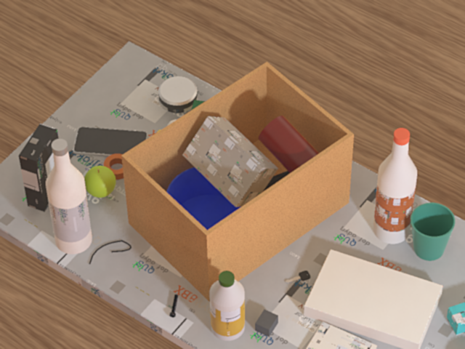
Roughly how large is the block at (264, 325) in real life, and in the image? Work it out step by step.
True size ~ 4.4 cm
Opposite edges: (261, 332), (272, 313)
Size in pixels = sqrt((272 - 261)**2 + (332 - 313)**2) = 22 px
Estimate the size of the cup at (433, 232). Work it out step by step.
True size ~ 11.5 cm
Opposite edges: (433, 203), (433, 259)
Size in pixels = 259 - 203 = 56 px
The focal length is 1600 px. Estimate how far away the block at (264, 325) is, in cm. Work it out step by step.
Distance from the camera = focal length * true size / size in pixels = 1600 * 4.4 / 22 = 320.0 cm
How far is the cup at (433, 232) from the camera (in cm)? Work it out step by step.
Distance from the camera = focal length * true size / size in pixels = 1600 * 11.5 / 56 = 328.6 cm
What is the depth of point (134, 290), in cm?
319.9
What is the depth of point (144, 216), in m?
3.209
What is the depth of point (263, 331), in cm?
312.2
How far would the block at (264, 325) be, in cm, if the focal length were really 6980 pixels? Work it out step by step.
Distance from the camera = focal length * true size / size in pixels = 6980 * 4.4 / 22 = 1396.0 cm
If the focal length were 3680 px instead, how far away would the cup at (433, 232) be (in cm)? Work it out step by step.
Distance from the camera = focal length * true size / size in pixels = 3680 * 11.5 / 56 = 755.7 cm
